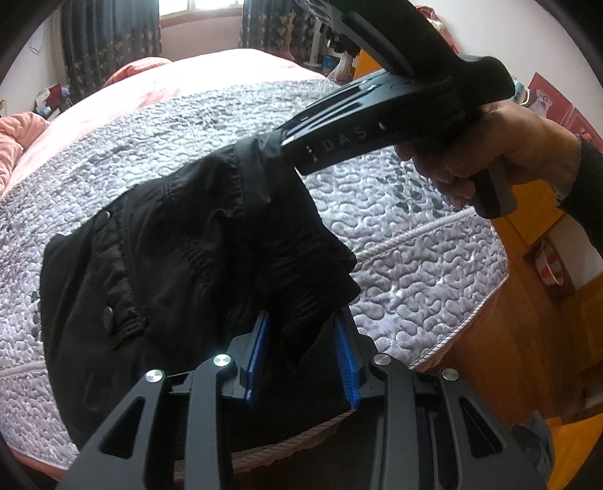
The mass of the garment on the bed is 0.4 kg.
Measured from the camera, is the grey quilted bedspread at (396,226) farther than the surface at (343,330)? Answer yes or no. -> yes
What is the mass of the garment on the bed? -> The mass of the garment is 0.4 kg.
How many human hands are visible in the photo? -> One human hand is visible.
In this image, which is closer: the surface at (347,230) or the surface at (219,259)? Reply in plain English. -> Depth-wise, of the surface at (347,230) and the surface at (219,259), the nearer is the surface at (219,259).
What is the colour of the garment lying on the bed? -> The garment is black.
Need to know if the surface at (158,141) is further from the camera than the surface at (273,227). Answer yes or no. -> yes
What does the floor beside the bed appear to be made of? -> Wood
